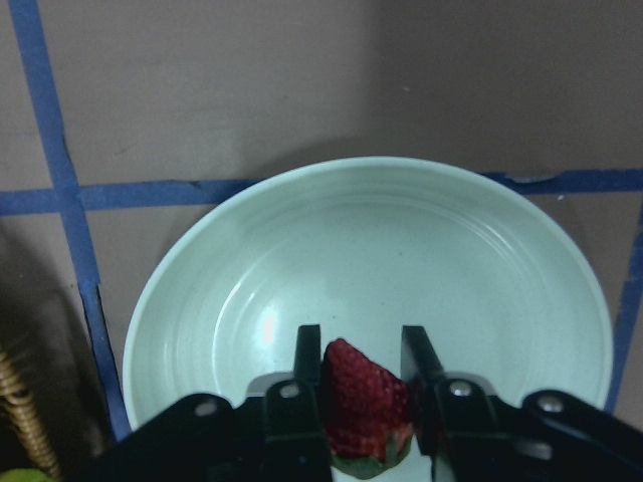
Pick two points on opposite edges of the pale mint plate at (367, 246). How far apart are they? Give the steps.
Actual size ≈ 16.8 cm
Edges: (140, 297), (594, 276)
Apparent size = √((594 − 140)² + (297 − 276)²) = 454 px
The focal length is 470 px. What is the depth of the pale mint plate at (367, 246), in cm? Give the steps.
Distance = focal length × actual size ÷ apparent size = 470 × 16.8 ÷ 454 = 17.4 cm
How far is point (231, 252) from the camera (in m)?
0.18
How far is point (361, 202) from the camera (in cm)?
17.5
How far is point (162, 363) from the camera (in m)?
0.19
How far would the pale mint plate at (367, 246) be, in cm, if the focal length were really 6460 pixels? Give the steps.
Distance = focal length × actual size ÷ apparent size = 6460 × 16.8 ÷ 454 = 239.0 cm
